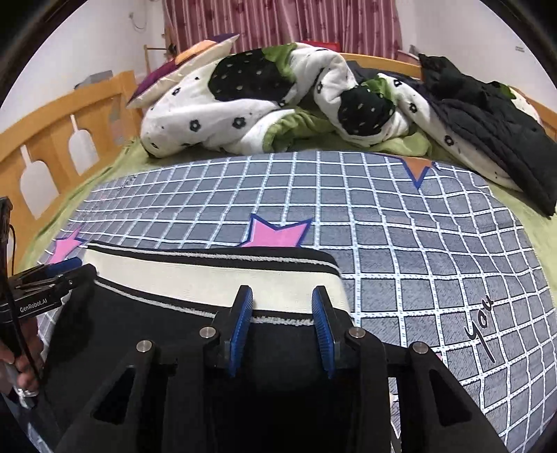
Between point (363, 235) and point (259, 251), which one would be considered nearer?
point (259, 251)

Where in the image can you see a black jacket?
(487,115)

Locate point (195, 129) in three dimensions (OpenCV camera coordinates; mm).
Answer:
(-178, -219, 370)

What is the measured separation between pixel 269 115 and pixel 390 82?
31.1 cm

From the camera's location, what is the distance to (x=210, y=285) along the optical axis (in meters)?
0.138

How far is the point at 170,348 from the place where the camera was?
0.221 feet

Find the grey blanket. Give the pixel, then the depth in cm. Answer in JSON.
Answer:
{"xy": [383, 216], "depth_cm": 25.4}

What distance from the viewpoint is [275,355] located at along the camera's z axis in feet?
0.342

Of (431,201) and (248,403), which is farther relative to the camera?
(431,201)

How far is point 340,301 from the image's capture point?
120 millimetres

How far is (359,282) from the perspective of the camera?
0.193 meters

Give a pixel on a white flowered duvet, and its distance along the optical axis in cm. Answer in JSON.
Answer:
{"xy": [264, 101], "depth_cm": 36.7}

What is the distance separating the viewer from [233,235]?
25.8cm

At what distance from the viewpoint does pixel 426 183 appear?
28.9 centimetres

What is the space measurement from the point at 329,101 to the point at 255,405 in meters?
0.417

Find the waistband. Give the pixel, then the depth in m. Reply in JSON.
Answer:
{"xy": [208, 275], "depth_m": 0.142}

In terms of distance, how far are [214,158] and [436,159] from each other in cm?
51.8

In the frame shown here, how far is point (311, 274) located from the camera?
0.436 ft

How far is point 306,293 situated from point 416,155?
18.34 inches

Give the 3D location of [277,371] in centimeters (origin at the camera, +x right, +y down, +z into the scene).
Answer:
(-0.3, 7.1, 9.9)

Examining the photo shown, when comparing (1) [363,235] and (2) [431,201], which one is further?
(2) [431,201]
